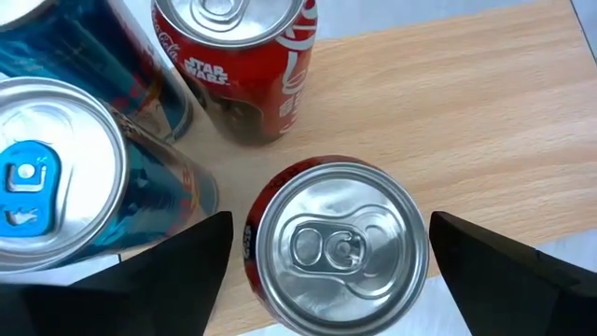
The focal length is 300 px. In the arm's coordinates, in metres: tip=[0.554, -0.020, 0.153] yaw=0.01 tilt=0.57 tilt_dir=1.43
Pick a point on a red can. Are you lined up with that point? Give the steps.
Red can: at (336, 244)
Spot straight below the gripper: (328, 223)
Error right in the image ~ -0.001 m
Error up in the image ~ -0.008 m
Image right, in the arm's axes = (cos(yaw), sin(yaw)) = (cos(0.01), sin(0.01)) = (1.000, 0.010)
Image up, in the arm's axes = (-sin(yaw), cos(yaw)) = (-0.010, 1.000)
Move = error right * image right + error up * image up = -0.001 * (1.000, 0.010) + (-0.008) * (-0.010, 1.000) = (-0.001, -0.008) m
New position = tip + move = (0.554, -0.020) + (-0.001, -0.008) = (0.553, -0.028) m
Distance to move = sqrt((-0.001)**2 + (-0.008)**2) = 0.008 m
Lined up (within 0.02 m)? 0.008 < 0.02, so yes
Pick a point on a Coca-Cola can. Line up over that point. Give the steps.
Coca-Cola can: at (244, 65)
Spot straight below the gripper: (328, 223)
Error right in the image ~ -0.031 m
Error up in the image ~ 0.055 m
Image right, in the arm's axes = (cos(yaw), sin(yaw)) = (cos(0.01), sin(0.01)) = (1.000, 0.010)
Image up, in the arm's axes = (-sin(yaw), cos(yaw)) = (-0.010, 1.000)
Move = error right * image right + error up * image up = -0.031 * (1.000, 0.010) + 0.055 * (-0.010, 1.000) = (-0.032, 0.055) m
New position = tip + move = (0.554, -0.020) + (-0.032, 0.055) = (0.522, 0.035) m
Distance to move = sqrt((-0.032)**2 + 0.055**2) = 0.064 m
Lined up before the move (within 0.02 m)? 0.064 >= 0.02, so no
